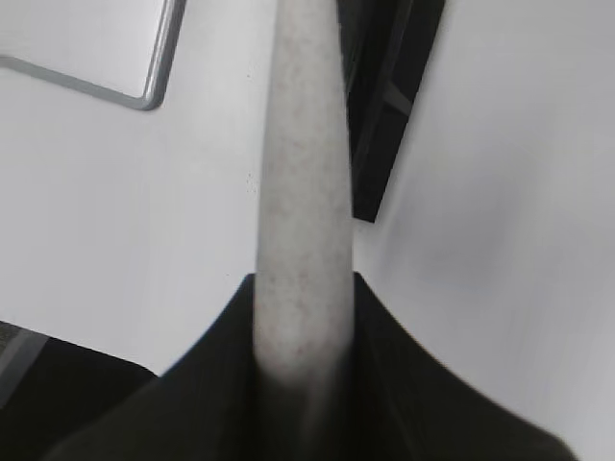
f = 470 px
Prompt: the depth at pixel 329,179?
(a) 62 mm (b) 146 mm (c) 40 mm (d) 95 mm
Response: d

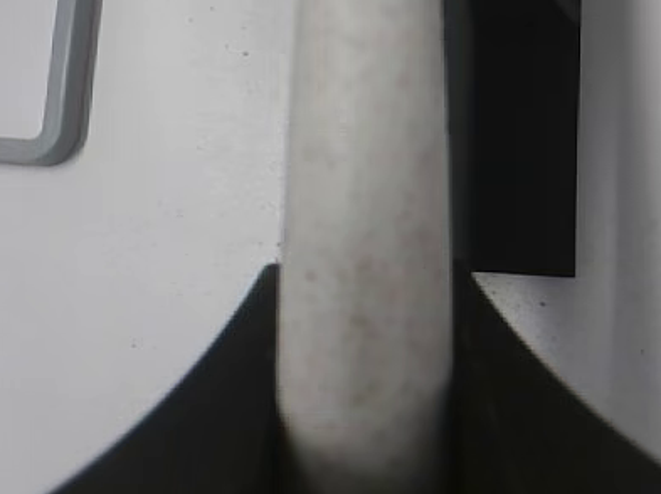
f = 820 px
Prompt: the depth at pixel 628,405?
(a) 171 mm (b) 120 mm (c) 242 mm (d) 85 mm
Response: c

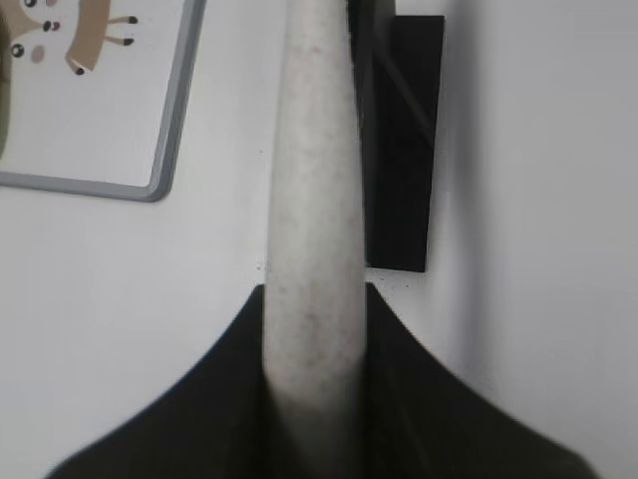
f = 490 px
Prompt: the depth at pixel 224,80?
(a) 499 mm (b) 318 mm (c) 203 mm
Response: b

